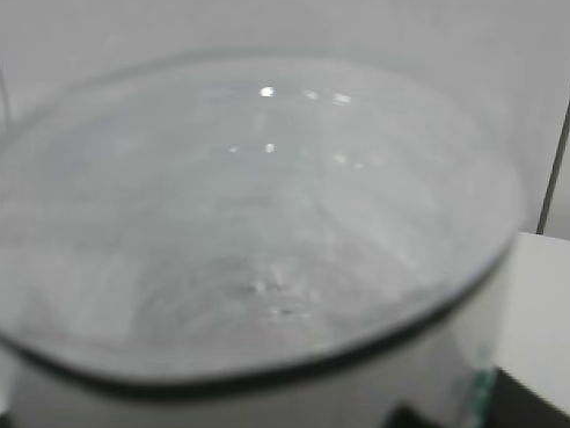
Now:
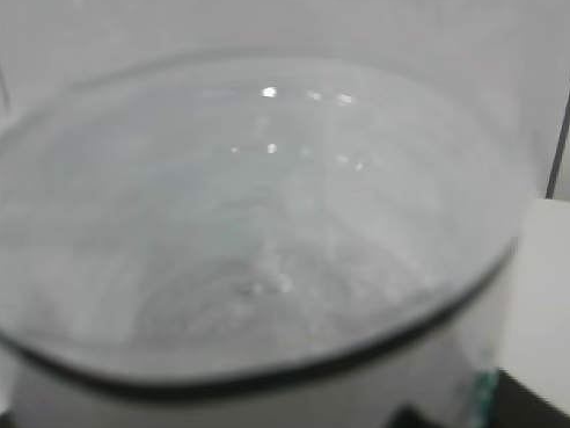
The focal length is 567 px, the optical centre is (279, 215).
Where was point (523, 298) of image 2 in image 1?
[511, 337]
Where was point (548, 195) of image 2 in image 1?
[539, 230]
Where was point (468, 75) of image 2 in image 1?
[462, 114]
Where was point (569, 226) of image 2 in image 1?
[558, 264]
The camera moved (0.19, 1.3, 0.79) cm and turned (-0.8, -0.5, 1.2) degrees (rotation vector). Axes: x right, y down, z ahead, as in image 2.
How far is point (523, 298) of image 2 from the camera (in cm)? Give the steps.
In image 1: (511, 337)
Lens distortion: small
With the camera's turn undone = (511, 337) rotated by (0.8, 0.5, -1.2) degrees = (519, 324)
Parallax in y = 324 - 298 = 26 px
Pixels from centre = 324 - 215 = 109 px
Depth = (focal length × move down - pixels from centre × move ahead) / parallax = (567 × 1.3 - 109 × 0.79) / 26 = (737.1 - 86.11) / 26 = 650.99 / 26 = 25.0 cm
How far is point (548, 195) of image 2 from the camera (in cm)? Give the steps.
In image 1: (539, 230)
Lens distortion: small
With the camera's turn undone = (539, 230) rotated by (0.8, 0.5, -1.2) degrees = (545, 217)
Parallax in y = 217 - 195 = 22 px
Pixels from centre = 217 - 215 = 2 px
Depth = (focal length × move down - pixels from centre × move ahead) / parallax = (567 × 1.3 - 2 × 0.79) / 22 = (737.1 - 1.58) / 22 = 735.52 / 22 = 33.4 cm
